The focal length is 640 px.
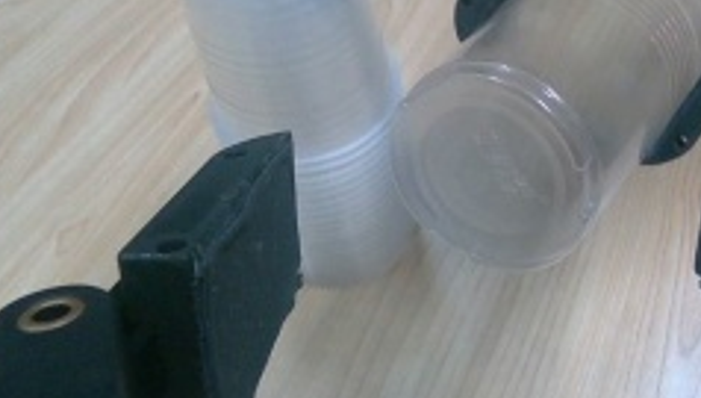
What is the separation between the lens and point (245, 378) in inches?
3.33

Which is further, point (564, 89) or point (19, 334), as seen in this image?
point (564, 89)

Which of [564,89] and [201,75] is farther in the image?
[201,75]

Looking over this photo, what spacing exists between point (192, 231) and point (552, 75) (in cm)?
8.1

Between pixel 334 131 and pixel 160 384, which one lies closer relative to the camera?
pixel 160 384

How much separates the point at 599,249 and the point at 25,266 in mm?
271

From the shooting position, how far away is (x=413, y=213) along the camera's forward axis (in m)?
0.152

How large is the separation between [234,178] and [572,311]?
0.216 meters

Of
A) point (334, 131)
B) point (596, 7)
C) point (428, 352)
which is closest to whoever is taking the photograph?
point (596, 7)

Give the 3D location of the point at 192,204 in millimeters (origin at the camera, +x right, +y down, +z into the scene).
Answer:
(-19, 1, 83)

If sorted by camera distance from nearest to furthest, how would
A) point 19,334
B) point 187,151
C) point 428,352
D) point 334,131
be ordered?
1. point 19,334
2. point 334,131
3. point 428,352
4. point 187,151

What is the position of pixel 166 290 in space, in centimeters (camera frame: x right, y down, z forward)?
(-1.9, 1.0, 7.2)

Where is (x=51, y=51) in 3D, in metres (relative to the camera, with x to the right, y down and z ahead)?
(-0.184, -0.093, 0.422)

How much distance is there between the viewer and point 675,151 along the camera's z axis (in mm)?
157

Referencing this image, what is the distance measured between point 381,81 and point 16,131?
0.831ft

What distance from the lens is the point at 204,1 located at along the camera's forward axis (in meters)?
0.185

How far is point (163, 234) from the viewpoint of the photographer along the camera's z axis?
76mm

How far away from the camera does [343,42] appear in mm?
199

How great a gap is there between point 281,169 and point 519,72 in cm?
5.5

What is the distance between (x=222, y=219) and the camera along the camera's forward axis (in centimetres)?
8.0

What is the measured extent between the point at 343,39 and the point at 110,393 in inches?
6.11

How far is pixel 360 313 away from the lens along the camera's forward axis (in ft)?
0.935

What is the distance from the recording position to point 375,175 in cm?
24.1
